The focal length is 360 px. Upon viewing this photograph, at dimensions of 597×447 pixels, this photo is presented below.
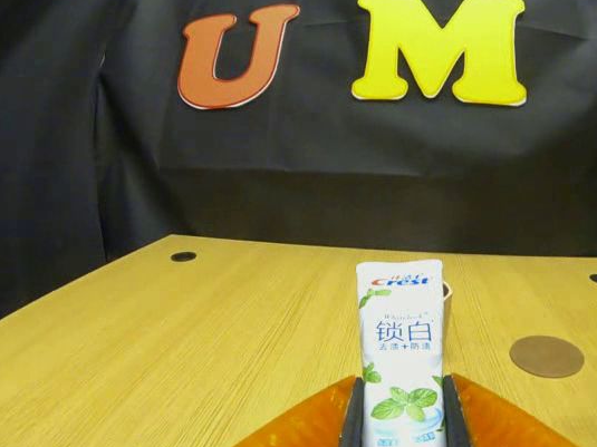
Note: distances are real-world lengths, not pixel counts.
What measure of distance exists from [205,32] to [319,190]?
52.4 cm

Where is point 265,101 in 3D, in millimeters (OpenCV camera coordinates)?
(-82, -281, 702)

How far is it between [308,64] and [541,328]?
0.669m

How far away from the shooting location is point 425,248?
0.656 m

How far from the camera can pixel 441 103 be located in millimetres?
594

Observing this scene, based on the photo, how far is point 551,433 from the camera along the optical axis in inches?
2.68

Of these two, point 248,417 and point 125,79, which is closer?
point 248,417

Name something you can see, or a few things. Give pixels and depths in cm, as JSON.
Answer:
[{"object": "toothpaste", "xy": [400, 362], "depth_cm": 11.8}]

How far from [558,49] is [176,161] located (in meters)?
0.852

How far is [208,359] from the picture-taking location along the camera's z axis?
33.7cm

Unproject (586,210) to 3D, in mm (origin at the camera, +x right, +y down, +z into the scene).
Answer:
(556, -38, 533)

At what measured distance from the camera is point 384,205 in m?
0.663

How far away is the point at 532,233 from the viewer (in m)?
0.581

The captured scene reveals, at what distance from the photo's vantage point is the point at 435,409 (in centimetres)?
10.2

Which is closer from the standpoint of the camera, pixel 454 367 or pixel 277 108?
pixel 454 367

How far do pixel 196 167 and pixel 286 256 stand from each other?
0.316 meters

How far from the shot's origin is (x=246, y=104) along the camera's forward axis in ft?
2.343
